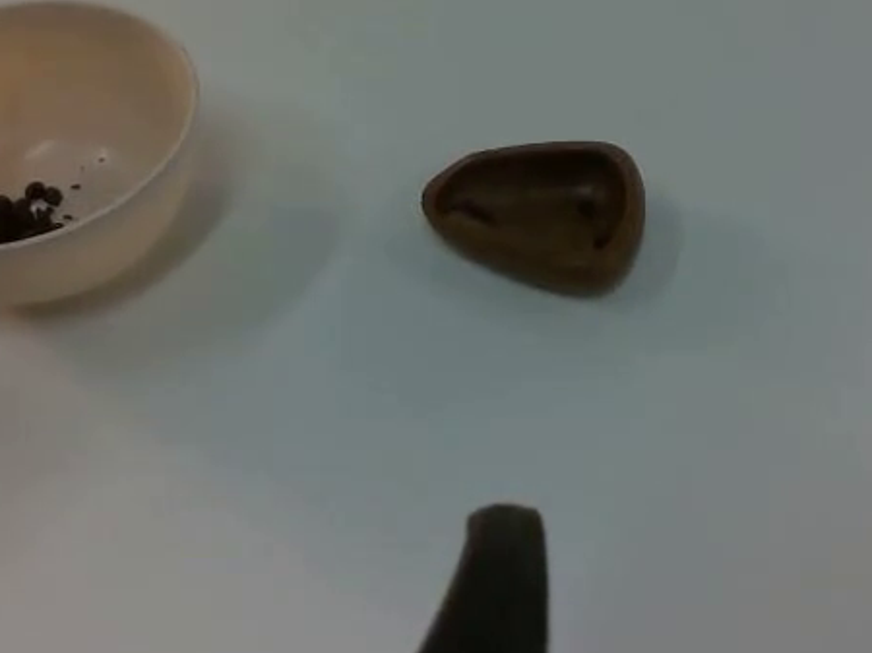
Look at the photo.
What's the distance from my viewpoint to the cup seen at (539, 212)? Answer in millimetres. About 520 mm
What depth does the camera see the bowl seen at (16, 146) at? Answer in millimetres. About 544 mm
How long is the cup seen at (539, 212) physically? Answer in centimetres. About 9.2 cm
